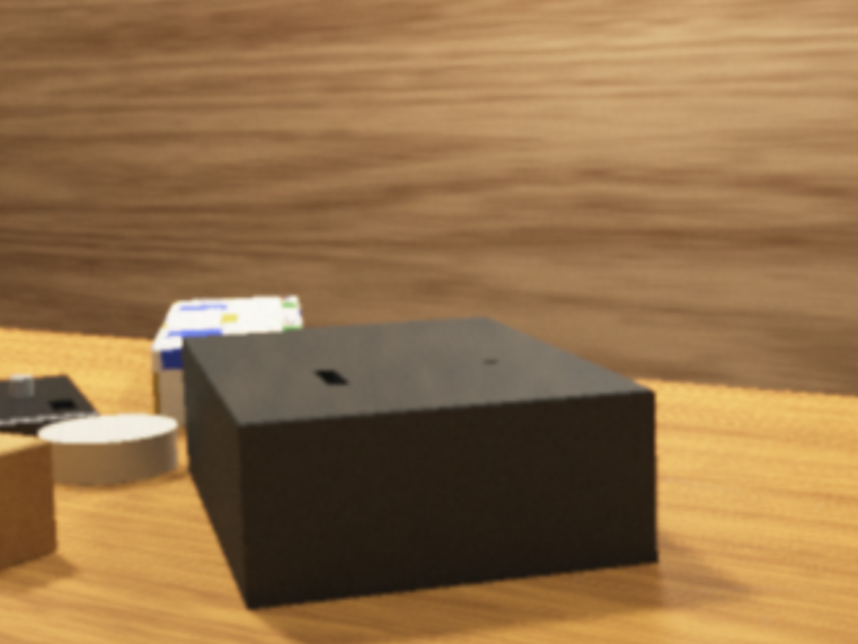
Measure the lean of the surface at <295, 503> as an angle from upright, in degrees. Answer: 0°
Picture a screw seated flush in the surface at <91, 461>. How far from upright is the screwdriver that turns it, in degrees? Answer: 90°
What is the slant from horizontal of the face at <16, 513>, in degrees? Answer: 90°
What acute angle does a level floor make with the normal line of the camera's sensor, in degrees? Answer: 8°
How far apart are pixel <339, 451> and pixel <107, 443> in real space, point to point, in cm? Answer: 14 cm
